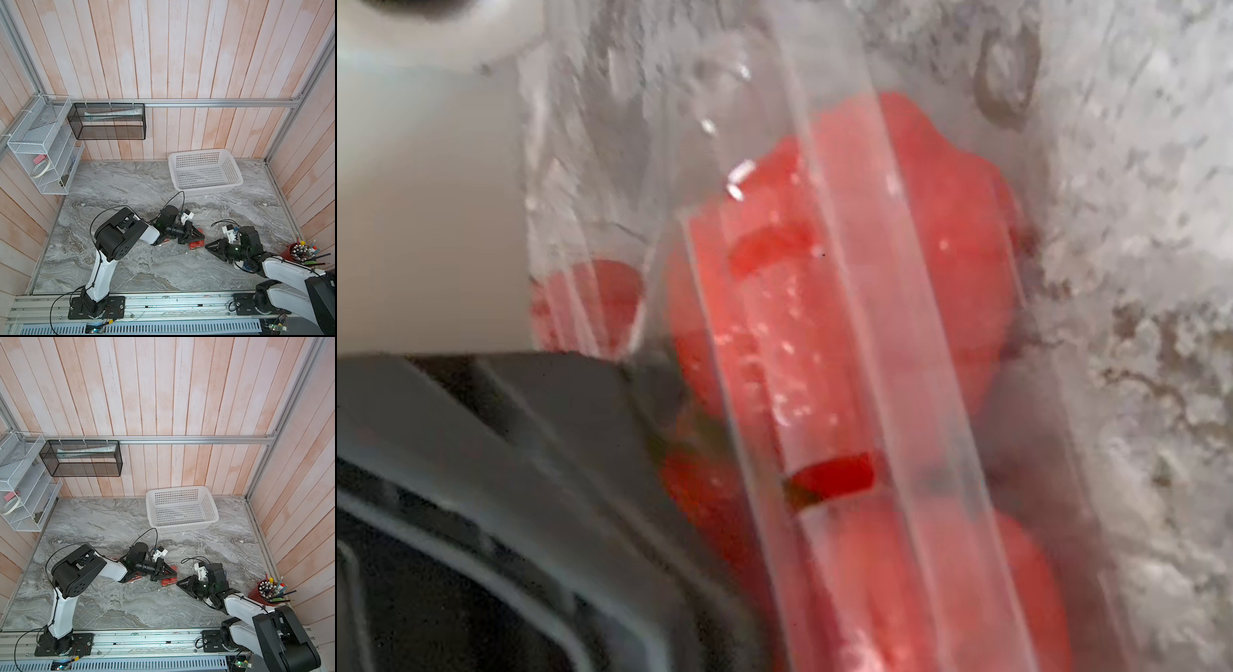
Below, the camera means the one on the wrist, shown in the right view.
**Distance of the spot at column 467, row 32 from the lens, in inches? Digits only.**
6.0

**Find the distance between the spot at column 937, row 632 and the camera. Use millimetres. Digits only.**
88

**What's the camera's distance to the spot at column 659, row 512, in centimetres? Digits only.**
11.3

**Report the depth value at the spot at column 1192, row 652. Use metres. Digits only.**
0.090

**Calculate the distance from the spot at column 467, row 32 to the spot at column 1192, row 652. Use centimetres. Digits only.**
12.8

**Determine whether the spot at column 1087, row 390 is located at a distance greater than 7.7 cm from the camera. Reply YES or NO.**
YES.

